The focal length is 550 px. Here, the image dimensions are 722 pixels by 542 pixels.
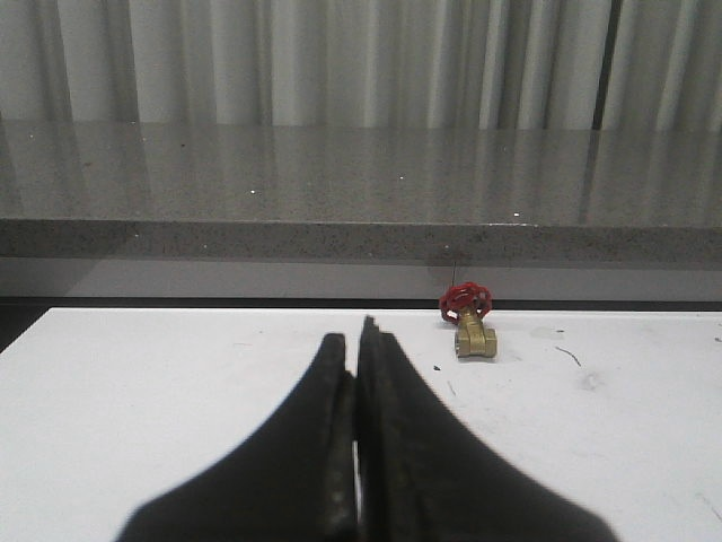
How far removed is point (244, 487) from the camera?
0.205 ft

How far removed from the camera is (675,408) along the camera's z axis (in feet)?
1.425

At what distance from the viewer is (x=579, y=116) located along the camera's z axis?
116.3 cm

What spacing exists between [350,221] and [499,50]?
0.601 m

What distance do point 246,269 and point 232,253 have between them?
2.2 cm

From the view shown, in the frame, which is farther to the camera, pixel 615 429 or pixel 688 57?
pixel 688 57

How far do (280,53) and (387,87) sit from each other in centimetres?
20.5

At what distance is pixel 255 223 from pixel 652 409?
0.383 meters

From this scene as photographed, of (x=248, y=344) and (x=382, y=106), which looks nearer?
(x=248, y=344)

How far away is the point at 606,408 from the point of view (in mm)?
433

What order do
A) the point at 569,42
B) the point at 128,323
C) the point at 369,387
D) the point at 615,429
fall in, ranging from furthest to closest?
the point at 569,42 → the point at 128,323 → the point at 615,429 → the point at 369,387

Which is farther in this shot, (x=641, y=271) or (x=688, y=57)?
(x=688, y=57)

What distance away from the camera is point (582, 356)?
503 millimetres

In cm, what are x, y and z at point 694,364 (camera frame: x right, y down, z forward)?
(29.4, 10.4, 49.3)

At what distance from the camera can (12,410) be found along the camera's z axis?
0.417m

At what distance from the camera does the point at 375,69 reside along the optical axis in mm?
1007

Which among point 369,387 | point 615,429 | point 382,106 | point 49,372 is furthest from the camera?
point 382,106

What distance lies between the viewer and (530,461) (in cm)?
37.8

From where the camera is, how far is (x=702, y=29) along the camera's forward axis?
1.122m

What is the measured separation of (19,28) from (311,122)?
55.9cm

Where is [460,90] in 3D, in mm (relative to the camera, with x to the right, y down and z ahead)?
(186, -292, 1046)

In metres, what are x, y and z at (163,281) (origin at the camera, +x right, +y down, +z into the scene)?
(-0.208, 0.037, 0.581)

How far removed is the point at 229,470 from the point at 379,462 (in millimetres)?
23
